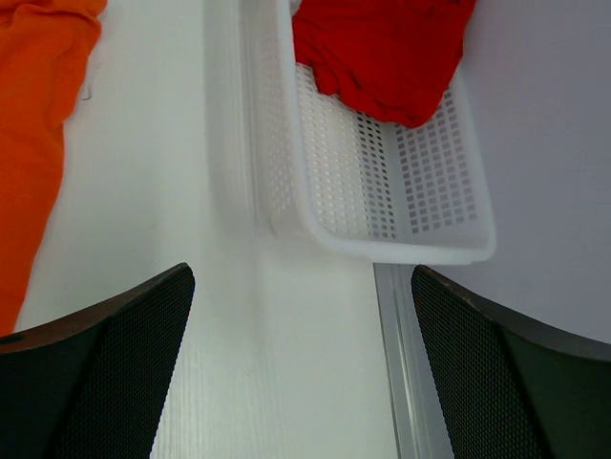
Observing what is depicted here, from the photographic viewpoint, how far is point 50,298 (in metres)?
0.251

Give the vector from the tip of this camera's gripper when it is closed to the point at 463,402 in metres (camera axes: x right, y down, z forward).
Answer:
(0.046, 0.030, -0.046)

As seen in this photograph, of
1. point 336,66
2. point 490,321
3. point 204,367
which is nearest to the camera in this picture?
point 490,321

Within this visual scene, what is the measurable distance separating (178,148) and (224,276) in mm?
121

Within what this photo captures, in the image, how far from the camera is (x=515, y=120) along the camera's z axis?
0.402 m

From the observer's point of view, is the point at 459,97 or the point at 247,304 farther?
the point at 459,97

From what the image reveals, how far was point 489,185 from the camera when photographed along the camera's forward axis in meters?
0.421

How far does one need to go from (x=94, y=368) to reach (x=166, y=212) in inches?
9.54

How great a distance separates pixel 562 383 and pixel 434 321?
0.205 feet

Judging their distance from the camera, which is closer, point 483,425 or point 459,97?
point 483,425

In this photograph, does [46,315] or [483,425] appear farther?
[46,315]

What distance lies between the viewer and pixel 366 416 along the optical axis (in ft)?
1.195

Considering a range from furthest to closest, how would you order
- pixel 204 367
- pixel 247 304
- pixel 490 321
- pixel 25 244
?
pixel 247 304 > pixel 204 367 > pixel 25 244 > pixel 490 321

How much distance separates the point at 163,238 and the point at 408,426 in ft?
1.046

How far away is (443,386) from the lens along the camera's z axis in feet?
0.385

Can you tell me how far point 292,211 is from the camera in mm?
264

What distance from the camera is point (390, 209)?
462 mm

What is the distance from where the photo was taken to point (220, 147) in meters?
0.355

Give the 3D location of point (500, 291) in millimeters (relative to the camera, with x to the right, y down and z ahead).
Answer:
(210, 67, 403)

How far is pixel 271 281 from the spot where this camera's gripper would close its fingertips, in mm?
202

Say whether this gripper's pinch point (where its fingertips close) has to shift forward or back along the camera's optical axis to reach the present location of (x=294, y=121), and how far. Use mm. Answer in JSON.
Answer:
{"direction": "forward", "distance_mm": 123}

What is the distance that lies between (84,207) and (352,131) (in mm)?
307

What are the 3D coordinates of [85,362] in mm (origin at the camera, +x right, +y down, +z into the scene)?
(-47, 28, 79)

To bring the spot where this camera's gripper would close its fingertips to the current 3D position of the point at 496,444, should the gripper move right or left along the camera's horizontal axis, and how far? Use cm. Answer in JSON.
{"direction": "right", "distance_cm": 4.6}

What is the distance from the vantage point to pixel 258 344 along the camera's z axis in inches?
12.74

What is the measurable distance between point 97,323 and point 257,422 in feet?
0.846

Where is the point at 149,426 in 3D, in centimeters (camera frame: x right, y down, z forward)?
(-4.7, 5.9, 11.1)
